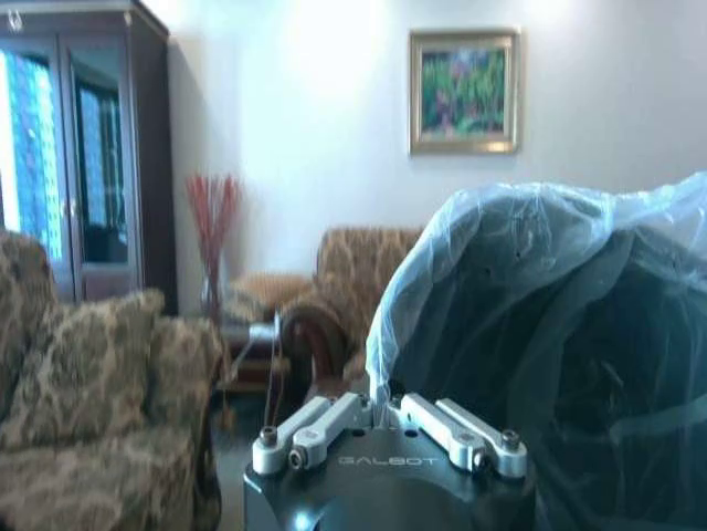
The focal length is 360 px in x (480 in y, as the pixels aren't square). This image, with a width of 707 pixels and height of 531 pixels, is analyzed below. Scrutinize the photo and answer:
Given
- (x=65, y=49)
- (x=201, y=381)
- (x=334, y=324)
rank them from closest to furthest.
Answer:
(x=201, y=381)
(x=334, y=324)
(x=65, y=49)

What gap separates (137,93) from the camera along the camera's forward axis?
2403 mm

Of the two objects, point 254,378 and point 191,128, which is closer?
point 254,378

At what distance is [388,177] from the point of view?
2.781m

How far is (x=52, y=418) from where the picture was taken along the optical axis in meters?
1.155

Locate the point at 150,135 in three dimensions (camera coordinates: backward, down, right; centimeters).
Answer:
(-254.5, -70.7, -147.2)

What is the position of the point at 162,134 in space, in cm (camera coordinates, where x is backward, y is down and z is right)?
(-269.5, -75.5, -146.6)

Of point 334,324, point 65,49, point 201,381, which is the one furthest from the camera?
point 65,49

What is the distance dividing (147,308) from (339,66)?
199.0 centimetres

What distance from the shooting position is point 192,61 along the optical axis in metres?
2.782

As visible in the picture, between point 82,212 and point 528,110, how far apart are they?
10.740ft

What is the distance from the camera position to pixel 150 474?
101.3 cm

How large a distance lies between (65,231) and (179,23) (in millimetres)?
1419

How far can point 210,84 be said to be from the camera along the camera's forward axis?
9.145ft

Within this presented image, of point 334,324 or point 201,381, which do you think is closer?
point 201,381

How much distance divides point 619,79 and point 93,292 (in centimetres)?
393.9

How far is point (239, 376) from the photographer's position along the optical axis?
6.525ft

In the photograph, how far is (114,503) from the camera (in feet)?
2.918

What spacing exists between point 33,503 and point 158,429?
0.369m

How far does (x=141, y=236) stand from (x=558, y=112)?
3103 millimetres

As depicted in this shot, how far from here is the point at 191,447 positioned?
121.2 cm

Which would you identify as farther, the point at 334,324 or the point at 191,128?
the point at 191,128

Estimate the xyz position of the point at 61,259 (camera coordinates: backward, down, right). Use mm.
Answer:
(-2443, -42, -2030)
